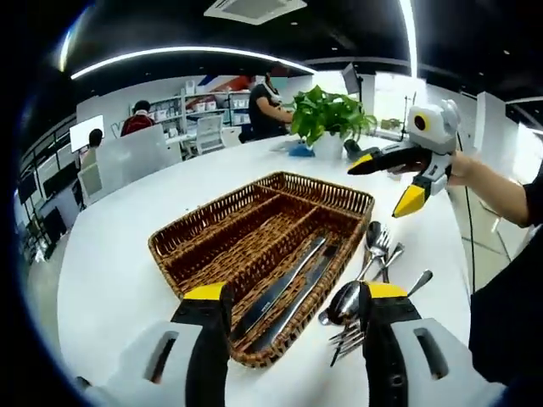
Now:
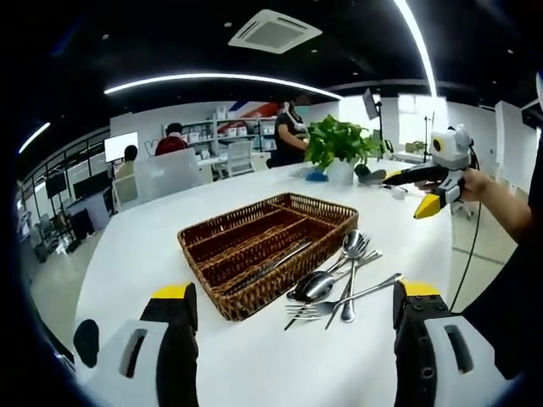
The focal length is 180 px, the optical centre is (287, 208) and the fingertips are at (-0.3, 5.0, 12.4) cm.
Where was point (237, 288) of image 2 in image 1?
[254, 323]
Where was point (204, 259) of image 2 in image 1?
[190, 275]
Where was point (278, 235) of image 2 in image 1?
[289, 234]
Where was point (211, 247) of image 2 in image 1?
[197, 257]
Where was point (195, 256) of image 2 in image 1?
[176, 272]
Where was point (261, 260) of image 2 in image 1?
[271, 271]
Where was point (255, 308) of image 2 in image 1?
[287, 346]
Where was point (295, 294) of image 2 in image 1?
[328, 314]
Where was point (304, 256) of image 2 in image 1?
[338, 266]
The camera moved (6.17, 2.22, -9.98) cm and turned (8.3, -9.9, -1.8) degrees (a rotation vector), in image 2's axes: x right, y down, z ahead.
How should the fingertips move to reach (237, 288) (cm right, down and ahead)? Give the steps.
In image 1: (254, 323)
Lens distortion: significant, but it mostly cancels in the depth
With the camera's turn undone = (254, 323) rotated by (-8.3, 9.9, 1.8) degrees = (279, 360)
Parallax in y = 360 - 288 = 72 px
Pixels from centre = 360 - 208 = 152 px
Depth = (focal length * move down - pixels from centre * move ahead) / parallax = (180 * 2.22 - 152 * (-9.98)) / 72 = (399.6 - (-1516.96)) / 72 = 1916.56 / 72 = 26.6 cm
Right of the camera ≈ -8.2 cm
Down from the camera ≈ 13.3 cm
Offset = (right, down, depth) - fingertips = (-8.2, 13.3, 26.6) - (-0.3, 5.0, 12.4) = (-7.9, 8.3, 14.2) cm
Between the fingers? no
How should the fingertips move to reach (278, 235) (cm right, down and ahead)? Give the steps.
In image 1: (289, 234)
Lens distortion: small
With the camera's turn undone = (289, 234) rotated by (-8.3, 9.9, 1.8) degrees = (320, 263)
Parallax in x = 320 - 278 = 42 px
Pixels from centre = 320 - 287 = 33 px
Depth = (focal length * move right - pixels from centre * move ahead) / parallax = (180 * 6.17 - 33 * (-9.98)) / 42 = (1110.6 - (-329.34)) / 42 = 1439.94 / 42 = 34.3 cm
Right of the camera = (x - centre x) * depth / focal length = (278 - 287) * 34.3 / 180 = -1.7 cm
Down from the camera = (y - centre y) * depth / focal length = (235 - 208) * 34.3 / 180 = 5.1 cm
Offset = (right, down, depth) - fingertips = (-1.7, 5.1, 34.3) - (-0.3, 5.0, 12.4) = (-1.4, 0.1, 21.9) cm
Between the fingers? no
